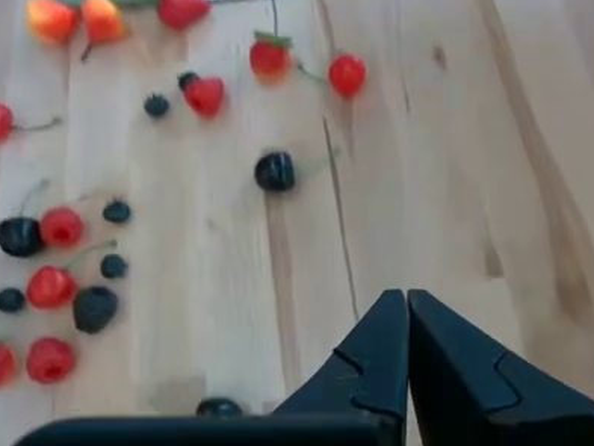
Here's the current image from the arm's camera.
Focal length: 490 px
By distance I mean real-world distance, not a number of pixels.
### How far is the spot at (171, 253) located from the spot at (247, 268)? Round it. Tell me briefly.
I'd say 0.05 meters.

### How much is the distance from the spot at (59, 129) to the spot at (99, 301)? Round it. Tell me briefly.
Around 0.14 meters.

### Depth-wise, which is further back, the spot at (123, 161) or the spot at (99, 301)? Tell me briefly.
the spot at (123, 161)

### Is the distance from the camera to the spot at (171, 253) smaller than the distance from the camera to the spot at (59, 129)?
yes

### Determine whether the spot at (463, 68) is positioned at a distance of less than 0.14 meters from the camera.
no

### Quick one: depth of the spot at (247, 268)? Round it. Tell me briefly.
Roughly 0.30 meters from the viewpoint.

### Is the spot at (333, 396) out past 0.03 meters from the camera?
yes

